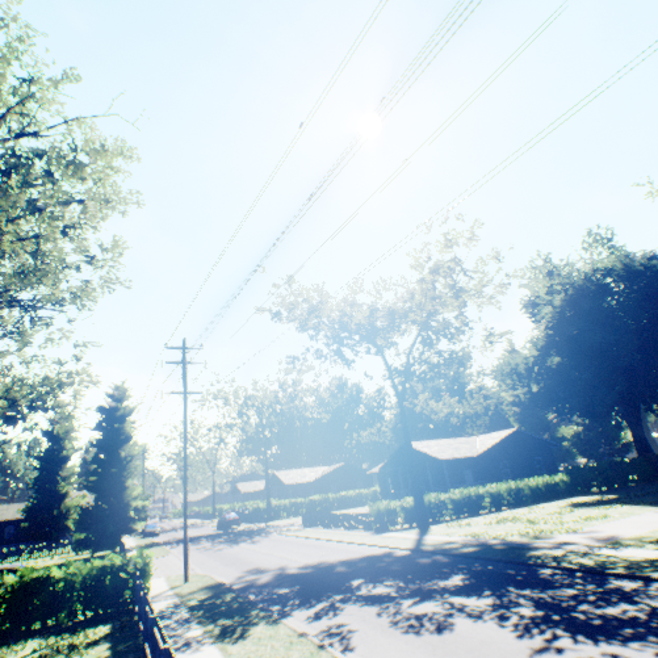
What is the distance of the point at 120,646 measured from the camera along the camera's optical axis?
11.6 metres

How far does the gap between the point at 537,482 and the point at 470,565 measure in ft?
81.4

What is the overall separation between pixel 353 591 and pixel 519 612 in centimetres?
581

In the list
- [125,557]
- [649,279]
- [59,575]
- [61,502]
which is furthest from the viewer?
[61,502]

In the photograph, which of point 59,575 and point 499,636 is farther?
point 59,575

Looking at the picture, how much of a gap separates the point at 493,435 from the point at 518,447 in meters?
2.64

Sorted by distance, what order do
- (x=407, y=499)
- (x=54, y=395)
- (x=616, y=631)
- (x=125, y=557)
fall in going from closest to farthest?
(x=616, y=631), (x=125, y=557), (x=407, y=499), (x=54, y=395)

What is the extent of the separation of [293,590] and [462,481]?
33395mm

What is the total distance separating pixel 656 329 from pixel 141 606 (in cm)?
4786

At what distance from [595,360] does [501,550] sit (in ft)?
102

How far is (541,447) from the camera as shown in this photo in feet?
152

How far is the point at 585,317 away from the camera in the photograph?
40853 mm

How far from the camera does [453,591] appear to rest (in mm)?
12939

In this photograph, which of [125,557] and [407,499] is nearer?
[125,557]

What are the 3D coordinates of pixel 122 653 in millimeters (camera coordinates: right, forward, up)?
(-5436, 11040, -8540)

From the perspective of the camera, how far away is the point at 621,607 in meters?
10.0

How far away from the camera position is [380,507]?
30.0 m

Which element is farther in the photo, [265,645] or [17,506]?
[17,506]

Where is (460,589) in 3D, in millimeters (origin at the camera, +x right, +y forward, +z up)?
(4021, 13133, -8002)

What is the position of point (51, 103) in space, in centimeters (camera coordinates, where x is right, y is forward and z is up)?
(-1390, 2056, 1130)

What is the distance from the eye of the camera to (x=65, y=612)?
15.0 m

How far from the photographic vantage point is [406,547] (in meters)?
21.4

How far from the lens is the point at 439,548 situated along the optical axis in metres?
19.9
